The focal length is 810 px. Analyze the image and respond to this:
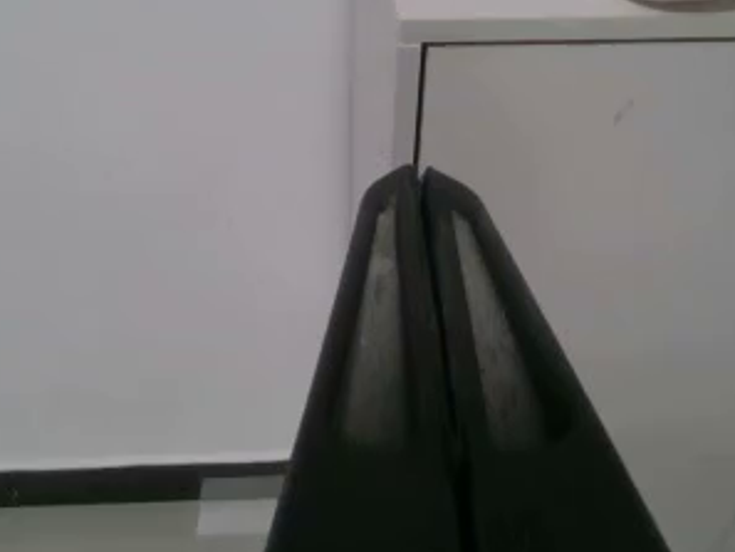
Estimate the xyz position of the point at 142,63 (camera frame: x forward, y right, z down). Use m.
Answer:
(0.532, -0.153, -0.144)

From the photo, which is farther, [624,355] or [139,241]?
[139,241]

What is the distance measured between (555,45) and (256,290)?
0.44 meters

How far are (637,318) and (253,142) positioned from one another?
0.31 meters

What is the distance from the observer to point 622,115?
0.30m

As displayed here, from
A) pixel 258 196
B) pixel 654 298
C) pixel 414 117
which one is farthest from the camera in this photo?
pixel 258 196

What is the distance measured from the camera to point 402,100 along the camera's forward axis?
0.28 m

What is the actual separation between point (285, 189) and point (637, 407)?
30.2 centimetres

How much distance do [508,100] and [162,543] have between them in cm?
68.8

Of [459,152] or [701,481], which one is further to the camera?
[701,481]

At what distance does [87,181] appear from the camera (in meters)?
0.59

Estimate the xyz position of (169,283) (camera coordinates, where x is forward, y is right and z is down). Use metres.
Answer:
(0.663, -0.165, 0.005)

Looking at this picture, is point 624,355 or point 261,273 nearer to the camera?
point 624,355

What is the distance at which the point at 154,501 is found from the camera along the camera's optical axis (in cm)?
85.6

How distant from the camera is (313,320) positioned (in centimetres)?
69.3

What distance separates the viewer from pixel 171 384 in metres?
0.75

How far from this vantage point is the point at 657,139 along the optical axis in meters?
0.31

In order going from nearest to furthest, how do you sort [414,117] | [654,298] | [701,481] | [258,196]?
1. [414,117]
2. [654,298]
3. [701,481]
4. [258,196]

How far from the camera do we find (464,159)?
0.30m

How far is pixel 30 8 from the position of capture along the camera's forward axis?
0.50 meters

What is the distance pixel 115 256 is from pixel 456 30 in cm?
44.4

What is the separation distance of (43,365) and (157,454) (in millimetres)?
162

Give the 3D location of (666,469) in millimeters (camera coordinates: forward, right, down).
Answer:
(475, 172, 111)
